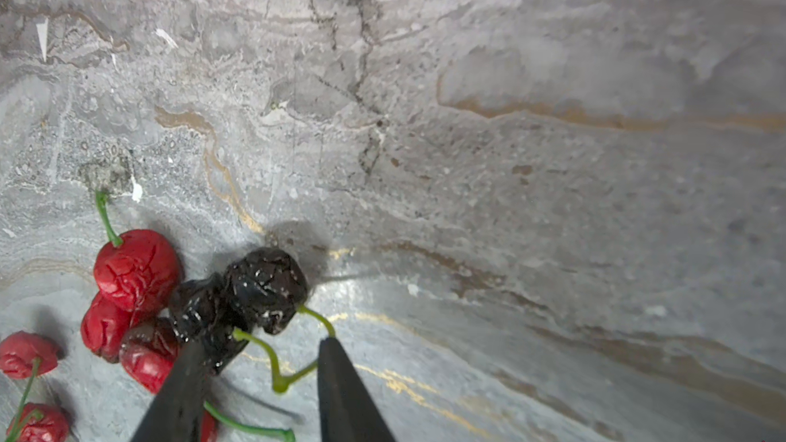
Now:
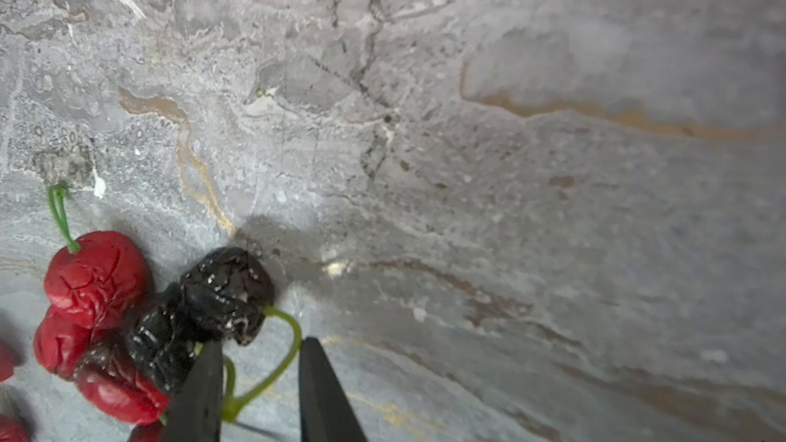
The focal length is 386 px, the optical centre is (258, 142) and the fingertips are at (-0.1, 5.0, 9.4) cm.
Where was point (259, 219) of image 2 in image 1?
[275, 214]
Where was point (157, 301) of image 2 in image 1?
[202, 288]
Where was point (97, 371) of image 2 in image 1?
[143, 345]
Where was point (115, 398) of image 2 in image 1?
[158, 370]
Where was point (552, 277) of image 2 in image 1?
[520, 250]
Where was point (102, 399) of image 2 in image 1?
[146, 372]
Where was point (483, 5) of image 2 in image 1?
[452, 29]
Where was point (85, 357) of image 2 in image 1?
[129, 336]
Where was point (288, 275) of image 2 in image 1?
[300, 261]
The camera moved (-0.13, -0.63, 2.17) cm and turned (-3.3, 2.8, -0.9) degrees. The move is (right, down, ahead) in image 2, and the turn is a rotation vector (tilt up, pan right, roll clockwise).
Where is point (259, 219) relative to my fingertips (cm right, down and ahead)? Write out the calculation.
Same point in image 1: (275, 214)
Lens distortion: small
Corrected for the turn = (275, 214) rotated by (3.3, -2.8, 0.9) degrees = (255, 191)
Shift in y = 191 − 219 = -28 px
Pixels from centre = 191 − 142 = 49 px
Depth = (focal length × move down − pixels from centre × move ahead) / shift = (386 × (-0.63) − 49 × 2.17) / (-28) = (-243.18 − 106.33) / (-28) = -349.51 / (-28) = 12.5 cm
Right of the camera = (x − centre x) × depth / focal length = (259 − 258) × 12.5 / 386 = 0.0 cm
Down from the camera = (y − centre y) × depth / focal length = (219 − 142) × 12.5 / 386 = 2.5 cm
Offset = (right, down, depth) − fingertips = (0.0, 2.5, 12.5) − (-0.1, 5.0, 9.4) = (0.1, -2.5, 3.1) cm
If I closed now, would that point be between the fingertips? no
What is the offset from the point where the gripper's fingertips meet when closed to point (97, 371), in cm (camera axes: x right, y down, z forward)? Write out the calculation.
Same point in image 1: (143, 345)
Lens distortion: small
Corrected for the turn = (143, 345) rotated by (3.3, -2.8, 0.9) degrees = (123, 318)
Shift in y = 318 − 371 = -53 px
Pixels from centre = 318 − 142 = 176 px
Depth = (focal length × move down − pixels from centre × move ahead) / shift = (386 × (-0.63) − 176 × 2.17) / (-53) = (-243.18 − 381.92) / (-53) = -625.1 / (-53) = 11.8 cm
Right of the camera ≈ -4.9 cm
Down from the camera ≈ 6.6 cm
Offset = (right, down, depth) − fingertips = (-4.9, 6.6, 11.8) − (-0.1, 5.0, 9.4) = (-4.8, 1.6, 2.4) cm
If I closed now, would that point be between the fingertips? no
